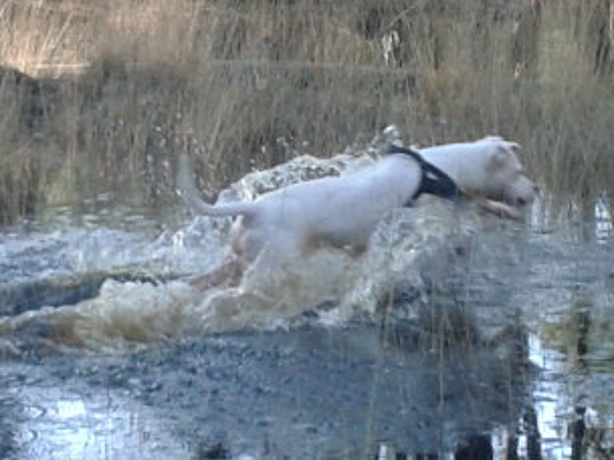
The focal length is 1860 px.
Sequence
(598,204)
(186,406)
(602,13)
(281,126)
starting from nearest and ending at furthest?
(186,406)
(598,204)
(281,126)
(602,13)

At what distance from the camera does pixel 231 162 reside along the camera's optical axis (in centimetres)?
1004

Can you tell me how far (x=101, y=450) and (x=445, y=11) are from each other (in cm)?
746

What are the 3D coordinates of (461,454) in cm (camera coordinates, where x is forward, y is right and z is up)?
(500, 41, -60)

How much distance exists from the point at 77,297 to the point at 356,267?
3.52 feet

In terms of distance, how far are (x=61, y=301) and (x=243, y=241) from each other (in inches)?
34.9

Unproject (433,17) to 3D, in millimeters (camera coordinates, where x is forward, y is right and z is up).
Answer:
(11832, 806, 1360)

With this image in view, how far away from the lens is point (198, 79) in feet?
36.7

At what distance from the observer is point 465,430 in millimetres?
5218

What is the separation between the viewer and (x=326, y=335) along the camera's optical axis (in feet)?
20.3

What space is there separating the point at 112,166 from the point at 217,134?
2.06 feet

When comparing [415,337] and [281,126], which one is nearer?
[415,337]

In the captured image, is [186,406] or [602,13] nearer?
[186,406]

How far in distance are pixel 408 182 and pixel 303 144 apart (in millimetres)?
3556

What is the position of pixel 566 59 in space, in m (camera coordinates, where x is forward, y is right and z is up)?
(10.68, 1.49, 0.98)

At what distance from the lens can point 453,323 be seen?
6.40m

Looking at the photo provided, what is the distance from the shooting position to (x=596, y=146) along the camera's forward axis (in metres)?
9.59

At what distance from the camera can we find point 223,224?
7651 millimetres

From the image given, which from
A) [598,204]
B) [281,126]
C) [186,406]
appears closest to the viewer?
[186,406]

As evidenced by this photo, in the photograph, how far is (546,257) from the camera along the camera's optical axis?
7.57 meters

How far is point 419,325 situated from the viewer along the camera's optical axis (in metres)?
6.36

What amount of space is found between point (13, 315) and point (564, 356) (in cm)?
195

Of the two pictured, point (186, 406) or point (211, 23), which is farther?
point (211, 23)
